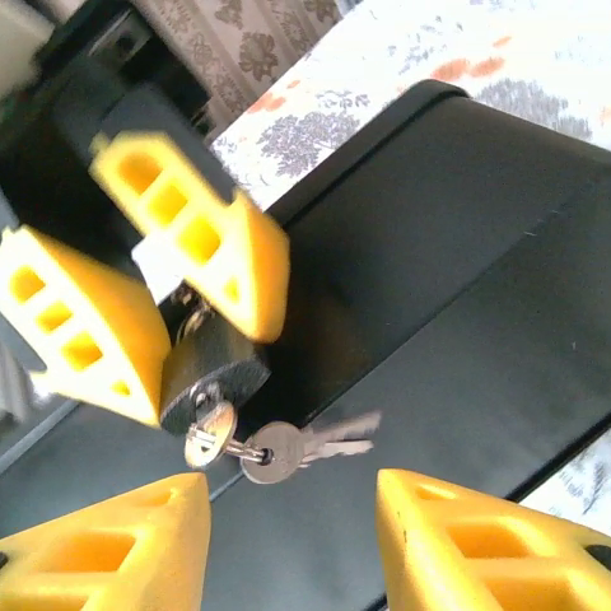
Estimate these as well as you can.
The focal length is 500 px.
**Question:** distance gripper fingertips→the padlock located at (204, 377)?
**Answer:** 40 millimetres

